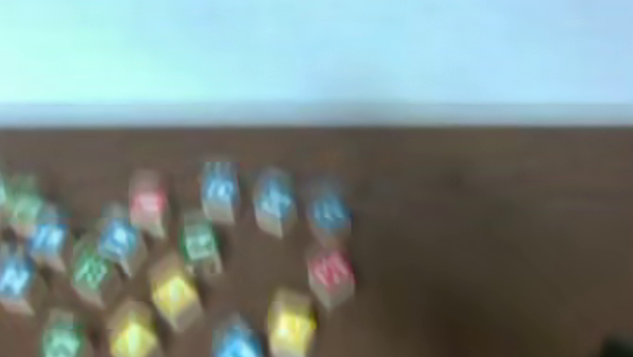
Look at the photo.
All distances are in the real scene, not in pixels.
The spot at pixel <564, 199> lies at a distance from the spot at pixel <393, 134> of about 19 cm.
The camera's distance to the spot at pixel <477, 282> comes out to 51 cm.
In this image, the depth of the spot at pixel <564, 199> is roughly 58 cm.
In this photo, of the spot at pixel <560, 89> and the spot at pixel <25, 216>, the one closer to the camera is the spot at pixel <25, 216>.
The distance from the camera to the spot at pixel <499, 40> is 57 cm.
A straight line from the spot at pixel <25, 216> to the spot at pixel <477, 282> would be 43 cm long.
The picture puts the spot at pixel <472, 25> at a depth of 55 cm.
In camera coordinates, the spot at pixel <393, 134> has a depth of 64 cm.
